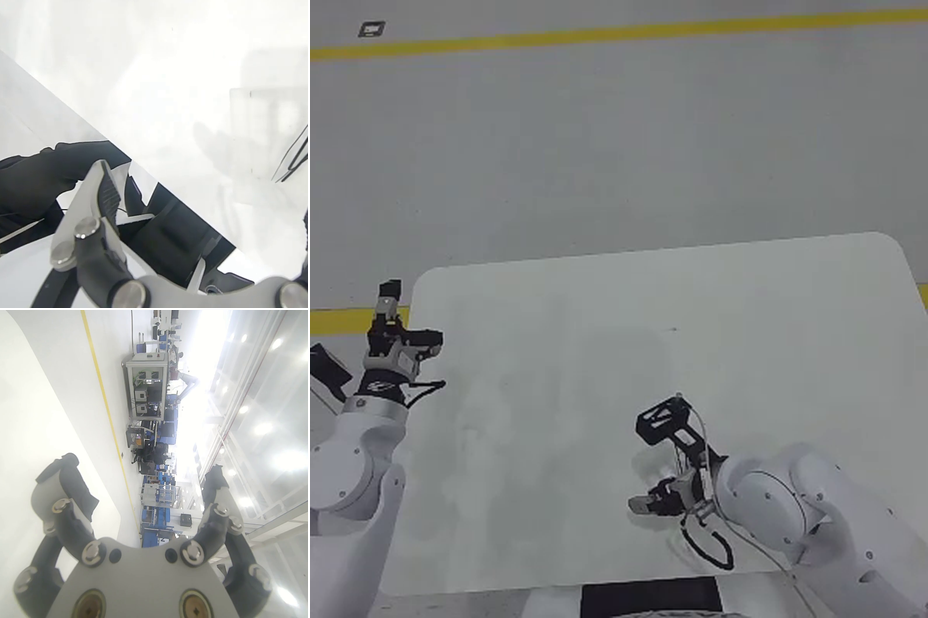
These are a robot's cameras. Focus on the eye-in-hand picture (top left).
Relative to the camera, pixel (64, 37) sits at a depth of thirty centimetres.
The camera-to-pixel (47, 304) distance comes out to eight centimetres.
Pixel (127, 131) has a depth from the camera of twenty-eight centimetres.
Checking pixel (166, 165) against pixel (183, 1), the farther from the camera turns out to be pixel (166, 165).
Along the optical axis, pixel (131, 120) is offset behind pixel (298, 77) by thirteen centimetres.
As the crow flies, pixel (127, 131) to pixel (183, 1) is fifteen centimetres.
